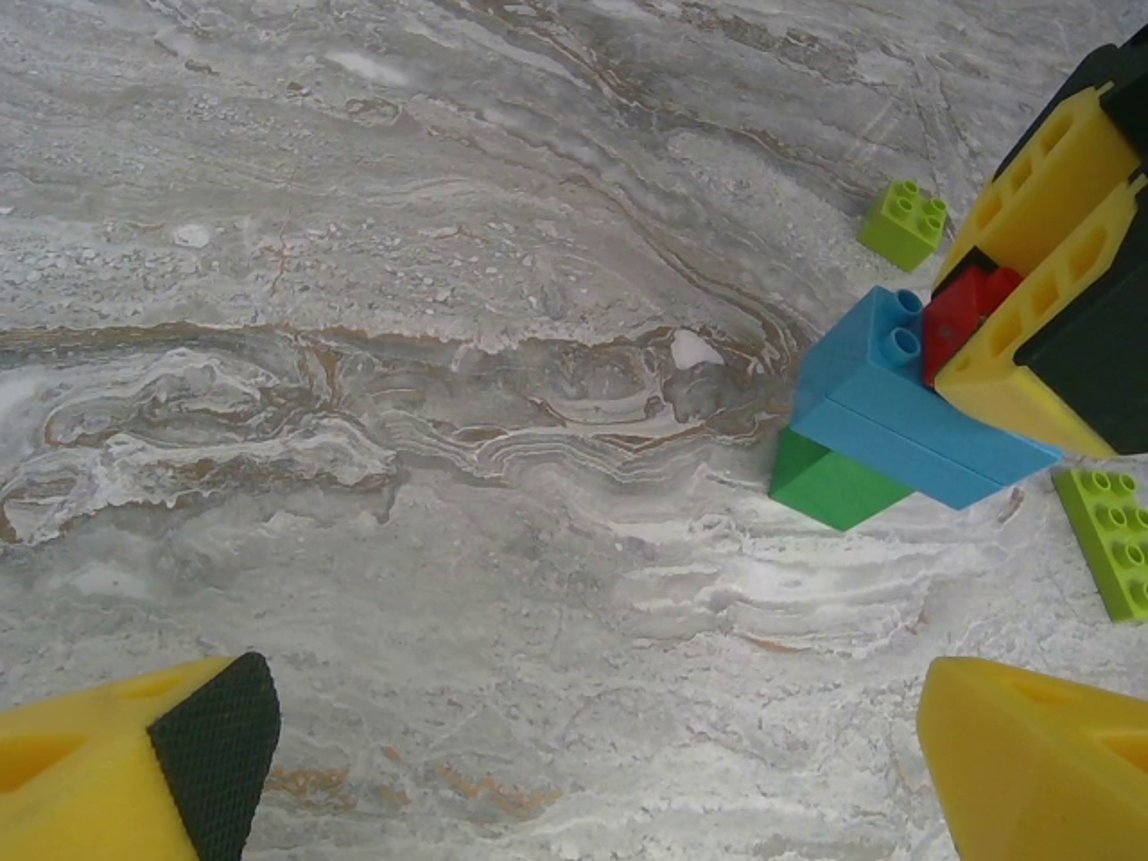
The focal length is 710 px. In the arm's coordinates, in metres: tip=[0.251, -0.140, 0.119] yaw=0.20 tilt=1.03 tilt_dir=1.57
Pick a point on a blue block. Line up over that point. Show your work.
Blue block: at (899, 402)
Spot straight below the gripper: (465, 774)
Error right in the picture ≈ 0.102 m
Error up in the picture ≈ 0.090 m
Picture right, in the arm's axes = (cos(yaw), sin(yaw)) = (cos(0.20), sin(0.20)) = (0.980, 0.199)
Picture up, in the arm's axes = (-sin(yaw), cos(yaw)) = (-0.199, 0.980)
Move = error right · picture right + error up · picture up = 0.102 · (0.980, 0.199) + 0.090 · (-0.199, 0.980) = (0.082, 0.108) m
New position = tip + move = (0.251, -0.140) + (0.082, 0.108) = (0.333, -0.032) m
Distance to move = √(0.082² + 0.108²) = 0.136 m
Lined up before moving (within 0.02 m)? 0.136 ≥ 0.02, so no
